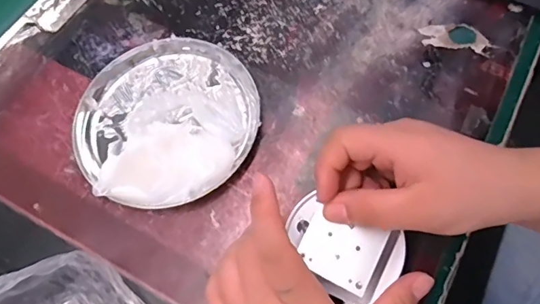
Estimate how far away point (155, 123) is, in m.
0.311
